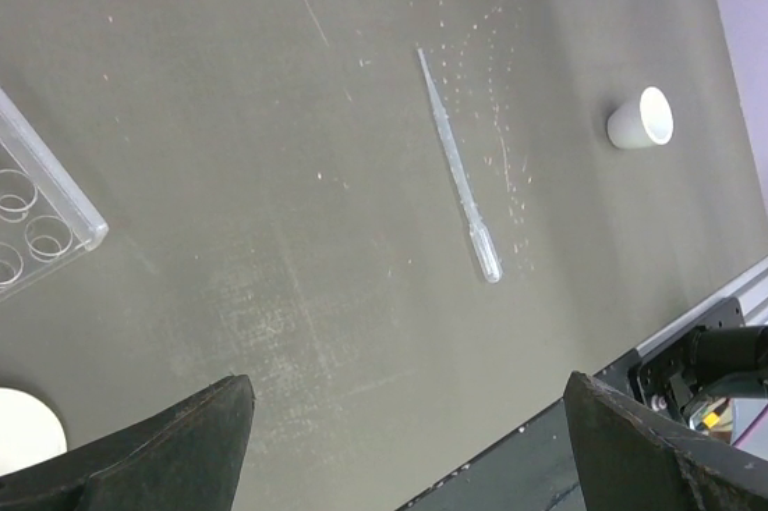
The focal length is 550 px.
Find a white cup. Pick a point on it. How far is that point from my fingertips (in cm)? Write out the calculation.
Where the fingertips would meet: pixel (406, 388), depth ≈ 14.9 cm
White cup: pixel (641, 123), depth ≈ 42.3 cm
Ahead = object depth - fingertip depth = 42.3 - 14.9 = 27.4 cm
Right of the fingertips ≈ 18.6 cm
Down from the fingertips ≈ -17.2 cm
Total distance = √(ahead² + right² + down²) = √(27.4² + 18.6² + (-17.2)²) = 37.3 cm
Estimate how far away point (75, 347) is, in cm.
22.7
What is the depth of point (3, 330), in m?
0.213
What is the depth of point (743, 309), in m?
0.574
